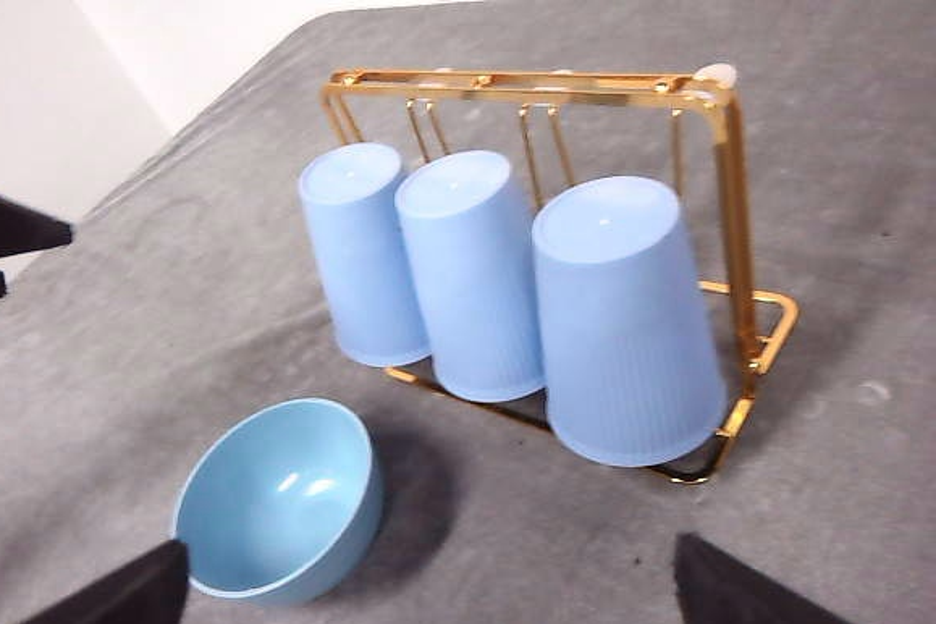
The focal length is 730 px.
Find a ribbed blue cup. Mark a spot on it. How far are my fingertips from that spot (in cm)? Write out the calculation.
Where the fingertips would meet: pixel (437, 560), depth: about 12.3 cm
Ribbed blue cup: pixel (636, 383), depth: about 30.0 cm
Ahead = object depth - fingertip depth = 30.0 - 12.3 = 17.7 cm
Right of the fingertips: about 8.3 cm
Down from the fingertips: about -3.0 cm
Total distance = sqrt(ahead^2 + right^2 + down^2) = sqrt(17.7^2 + 8.3^2 + (-3.0)^2) = 19.8 cm
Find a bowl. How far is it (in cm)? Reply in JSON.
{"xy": [280, 505], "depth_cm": 43.7}
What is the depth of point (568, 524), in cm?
37.0
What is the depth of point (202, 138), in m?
0.876
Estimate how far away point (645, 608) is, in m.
0.328
